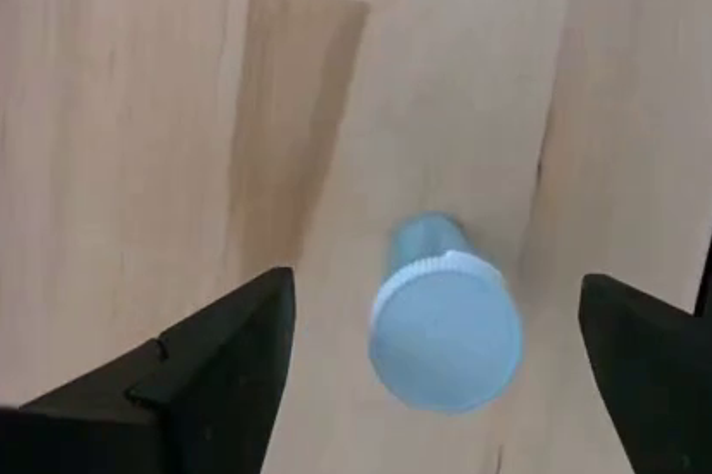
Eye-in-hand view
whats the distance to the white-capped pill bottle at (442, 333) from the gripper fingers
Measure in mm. 8 mm from the fingertips.
